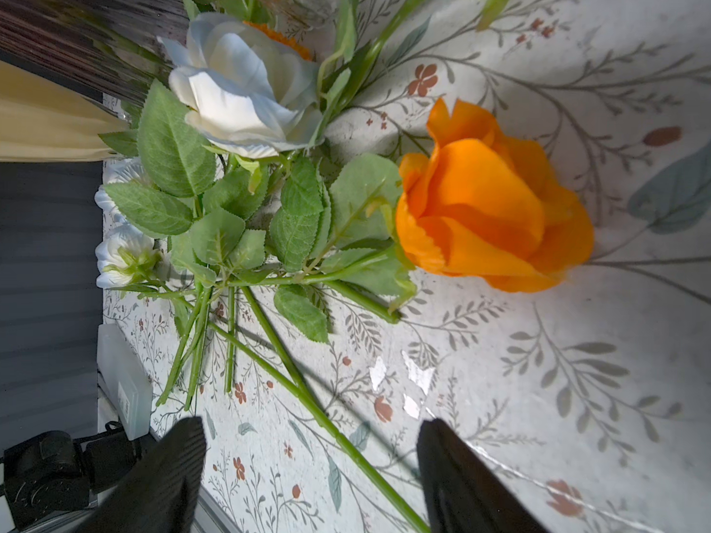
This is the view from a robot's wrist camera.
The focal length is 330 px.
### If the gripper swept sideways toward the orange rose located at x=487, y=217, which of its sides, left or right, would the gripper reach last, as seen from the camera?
Right

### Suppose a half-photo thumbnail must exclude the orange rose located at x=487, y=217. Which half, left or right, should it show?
Left

